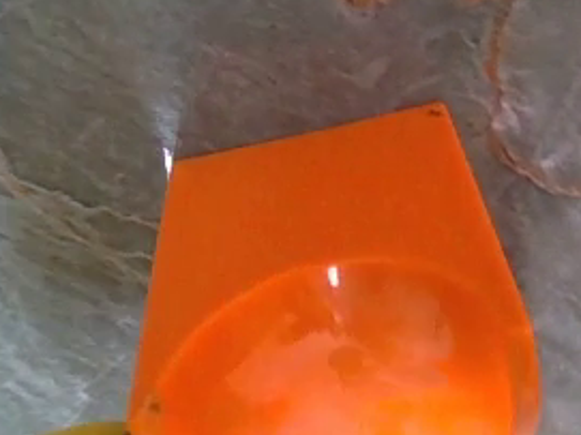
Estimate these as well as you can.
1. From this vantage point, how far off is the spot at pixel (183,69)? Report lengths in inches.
4 inches.
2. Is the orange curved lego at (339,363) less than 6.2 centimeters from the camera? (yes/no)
No.
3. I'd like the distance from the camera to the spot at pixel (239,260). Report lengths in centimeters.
8 centimeters.
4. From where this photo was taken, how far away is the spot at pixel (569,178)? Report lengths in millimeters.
100 millimeters.
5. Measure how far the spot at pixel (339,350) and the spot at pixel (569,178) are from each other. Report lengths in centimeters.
4 centimeters.
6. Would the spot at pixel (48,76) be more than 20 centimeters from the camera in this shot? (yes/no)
No.
